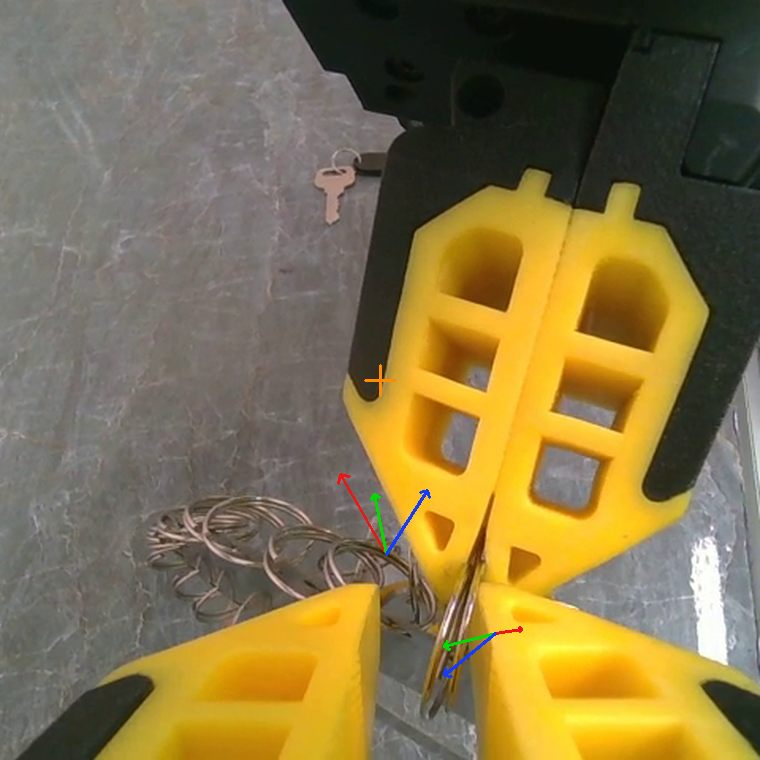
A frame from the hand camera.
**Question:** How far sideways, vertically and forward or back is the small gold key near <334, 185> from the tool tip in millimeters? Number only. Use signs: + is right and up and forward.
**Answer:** (-56, 14, 325)

